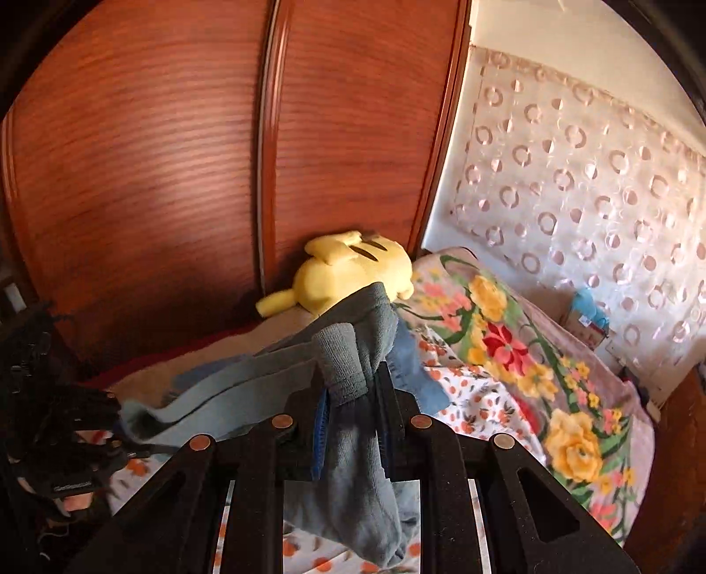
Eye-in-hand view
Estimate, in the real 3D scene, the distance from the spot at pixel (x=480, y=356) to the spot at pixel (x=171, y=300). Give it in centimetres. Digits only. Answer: 96.0
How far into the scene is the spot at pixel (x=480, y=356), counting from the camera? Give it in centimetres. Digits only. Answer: 79.6
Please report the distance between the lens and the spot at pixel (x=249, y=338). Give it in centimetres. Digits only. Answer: 67.7
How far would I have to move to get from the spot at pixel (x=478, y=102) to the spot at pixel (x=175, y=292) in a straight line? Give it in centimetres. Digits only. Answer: 210.3
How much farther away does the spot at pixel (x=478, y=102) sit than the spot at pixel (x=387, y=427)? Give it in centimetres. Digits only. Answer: 132.1
